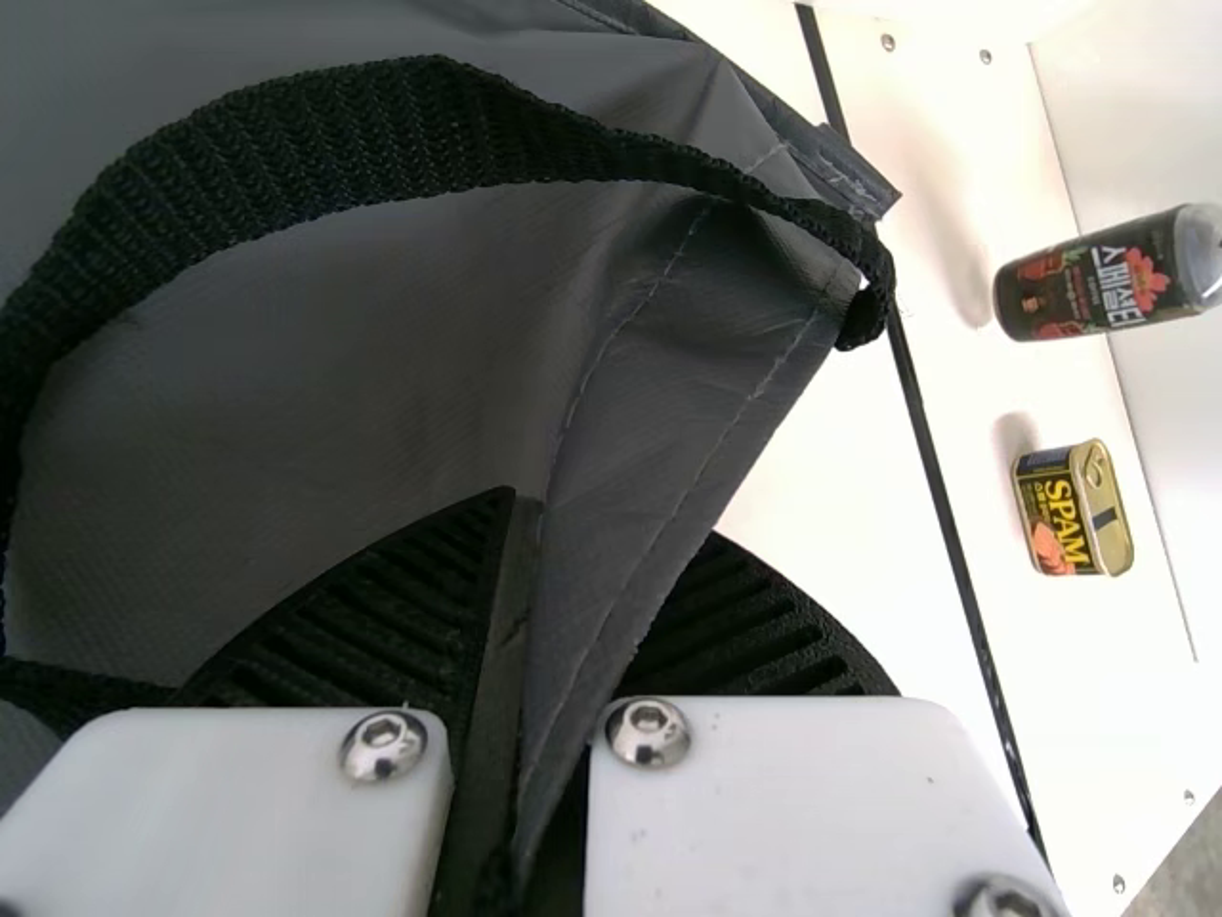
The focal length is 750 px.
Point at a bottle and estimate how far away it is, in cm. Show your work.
Pixel: (1152, 268)
Endpoints: (1102, 232), (1123, 329)
Size in pixels = √((1123 − 1102)² + (329 − 232)²) = 99 px
Physical size ≈ 6.4 cm
Distance = focal length × physical size / size in pixels = 750 × 6.4 / 99 = 48.5 cm
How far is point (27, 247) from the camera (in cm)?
20.5
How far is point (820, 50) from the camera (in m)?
0.512
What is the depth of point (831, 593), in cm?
44.2
